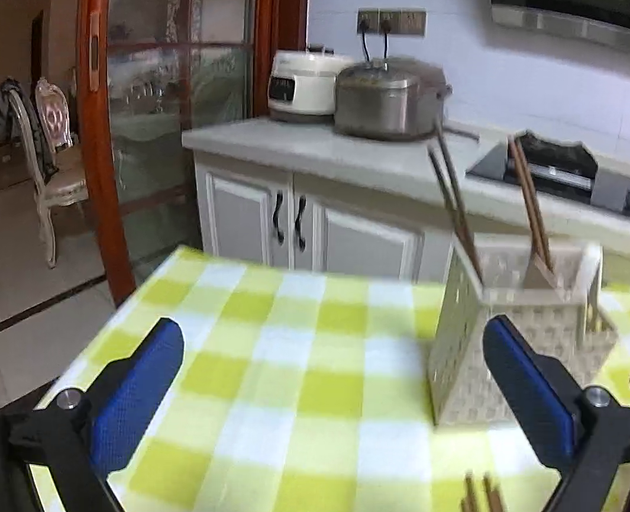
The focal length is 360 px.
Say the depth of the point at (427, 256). 692 millimetres, roughly.
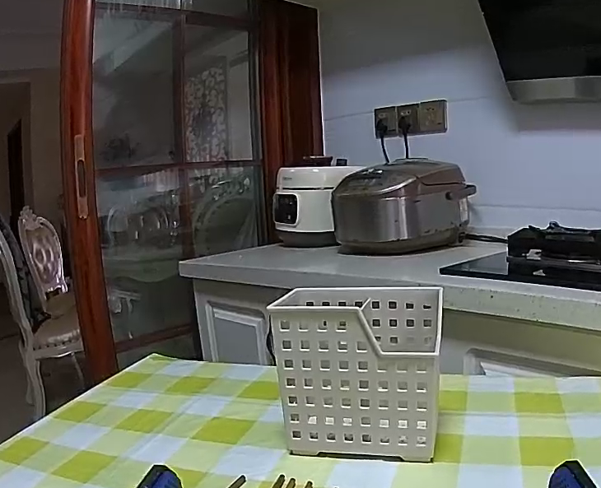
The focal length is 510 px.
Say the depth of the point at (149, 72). 1461 millimetres, roughly.
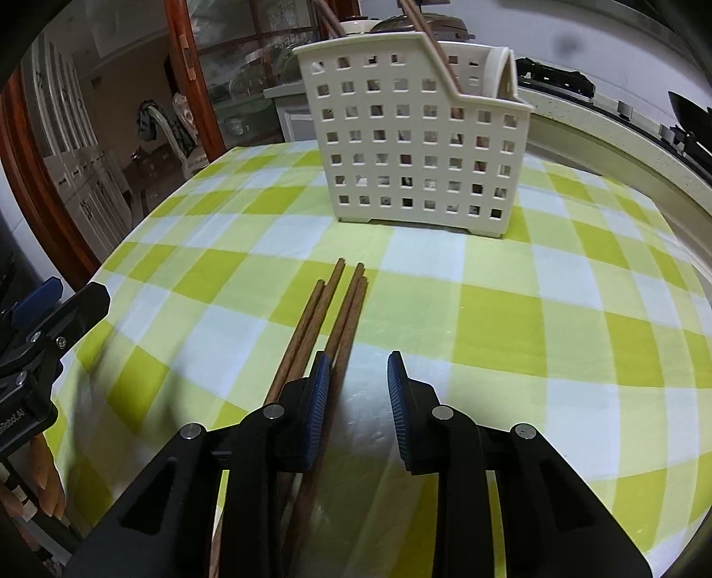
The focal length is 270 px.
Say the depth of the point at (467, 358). 137 millimetres, roughly.
